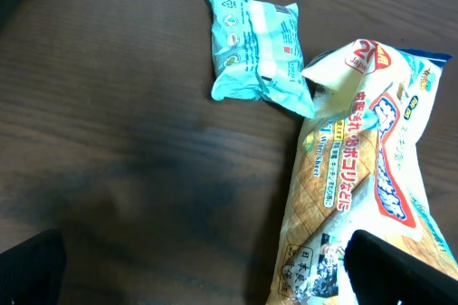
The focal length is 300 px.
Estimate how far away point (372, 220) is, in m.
0.159
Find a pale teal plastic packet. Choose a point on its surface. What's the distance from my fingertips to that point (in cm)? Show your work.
Where the fingertips would meet: at (200, 246), depth ≈ 9.5 cm
Pale teal plastic packet: at (258, 57), depth ≈ 21.9 cm
Forward = object depth - fingertip depth = 21.9 - 9.5 = 12.4 cm
Right of the fingertips ≈ 4.2 cm
Down from the fingertips ≈ -9.7 cm
Straight-line distance = √(forward² + right² + down²) = √(12.4² + 4.2² + (-9.7)²) = 16.3 cm
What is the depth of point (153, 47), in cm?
23.4
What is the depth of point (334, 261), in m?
0.148
